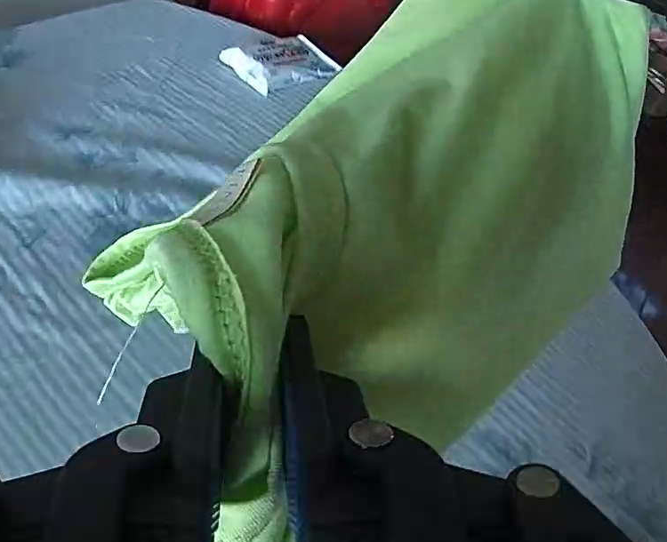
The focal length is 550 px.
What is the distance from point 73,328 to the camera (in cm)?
31.3

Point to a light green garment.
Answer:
(467, 156)

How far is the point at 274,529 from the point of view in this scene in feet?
0.334

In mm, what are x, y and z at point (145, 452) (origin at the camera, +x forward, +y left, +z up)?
(73, 26, -27)

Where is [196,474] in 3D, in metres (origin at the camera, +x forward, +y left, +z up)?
(0.074, 0.019, -0.030)

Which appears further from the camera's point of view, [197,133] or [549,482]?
[197,133]

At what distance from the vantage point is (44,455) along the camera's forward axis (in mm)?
261

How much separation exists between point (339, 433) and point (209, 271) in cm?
4.1

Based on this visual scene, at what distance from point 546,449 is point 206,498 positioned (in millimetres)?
362

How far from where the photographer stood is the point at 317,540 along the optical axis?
0.069 metres

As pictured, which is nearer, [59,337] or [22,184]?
[59,337]

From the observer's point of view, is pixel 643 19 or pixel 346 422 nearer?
pixel 346 422

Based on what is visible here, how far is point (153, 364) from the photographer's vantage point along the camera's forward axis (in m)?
0.318

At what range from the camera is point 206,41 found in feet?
1.811

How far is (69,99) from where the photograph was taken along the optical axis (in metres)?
0.432

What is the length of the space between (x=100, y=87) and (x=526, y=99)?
0.414m

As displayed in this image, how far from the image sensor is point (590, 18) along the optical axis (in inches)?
6.74

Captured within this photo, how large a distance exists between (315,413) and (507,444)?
0.322 m
